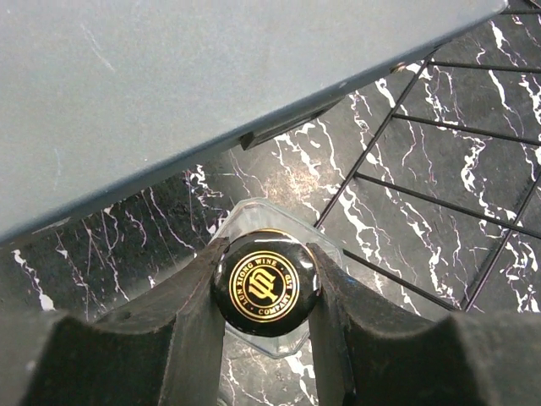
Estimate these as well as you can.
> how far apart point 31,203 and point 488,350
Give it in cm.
8.9
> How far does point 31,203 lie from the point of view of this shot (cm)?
8.1
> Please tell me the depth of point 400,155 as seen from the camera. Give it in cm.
42.3
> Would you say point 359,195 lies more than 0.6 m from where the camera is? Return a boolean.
false
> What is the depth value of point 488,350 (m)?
0.031
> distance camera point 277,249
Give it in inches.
4.2
